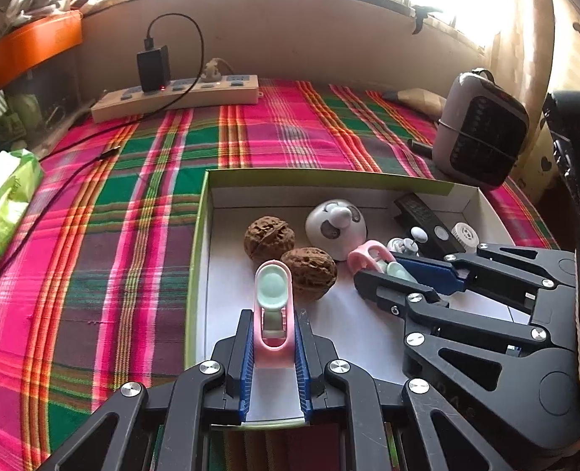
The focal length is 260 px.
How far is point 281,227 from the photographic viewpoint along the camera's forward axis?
14.8cm

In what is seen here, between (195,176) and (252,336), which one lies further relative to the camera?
(195,176)

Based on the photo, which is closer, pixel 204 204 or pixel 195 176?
pixel 204 204

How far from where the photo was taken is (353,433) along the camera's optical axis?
1.90 inches

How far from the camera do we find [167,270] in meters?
0.148

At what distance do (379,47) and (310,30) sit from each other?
14.7 centimetres

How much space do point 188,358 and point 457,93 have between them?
322 millimetres

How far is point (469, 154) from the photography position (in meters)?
0.234

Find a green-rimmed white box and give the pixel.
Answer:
(205,218)

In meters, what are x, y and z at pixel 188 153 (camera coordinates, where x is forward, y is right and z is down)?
(0.231, -0.098, -0.082)

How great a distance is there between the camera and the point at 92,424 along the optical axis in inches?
1.54

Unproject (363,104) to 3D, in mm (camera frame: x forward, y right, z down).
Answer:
(386, 127, -221)

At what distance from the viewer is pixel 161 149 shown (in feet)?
0.767

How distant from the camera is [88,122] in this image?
0.944 ft

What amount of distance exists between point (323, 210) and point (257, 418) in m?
0.126

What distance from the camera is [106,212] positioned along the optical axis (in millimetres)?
172

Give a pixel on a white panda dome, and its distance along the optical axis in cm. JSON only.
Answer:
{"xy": [335, 228], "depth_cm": 15.9}

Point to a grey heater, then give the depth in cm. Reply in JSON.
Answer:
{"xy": [478, 134], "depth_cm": 21.4}

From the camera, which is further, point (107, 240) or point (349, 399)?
point (107, 240)

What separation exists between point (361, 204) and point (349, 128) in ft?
0.520

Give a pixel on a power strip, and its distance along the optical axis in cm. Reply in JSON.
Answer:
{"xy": [223, 93], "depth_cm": 30.2}
